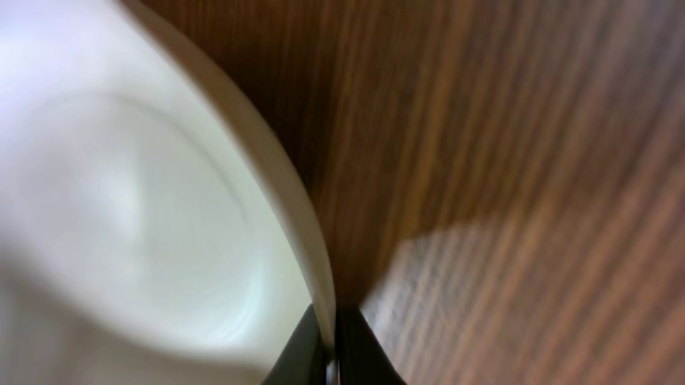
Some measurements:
Question: Distance, the spot at (583, 139) to the spot at (350, 303)? In inches, please.
Answer: Straight line: 3.4 inches.

Question: Distance, the spot at (576, 142) to the spot at (578, 263)? In inches, please.
Answer: Straight line: 1.3 inches.

Question: Distance, the spot at (232, 334) to the spot at (498, 54)? In inches, please.
Answer: Straight line: 5.1 inches.

Question: How far back from the lens is the spot at (583, 139)? In inches, please.
Answer: Maybe 3.3 inches.

Question: The spot at (232, 334) vs the spot at (576, 142): is the first one farther from the camera? (yes/no)
Answer: yes

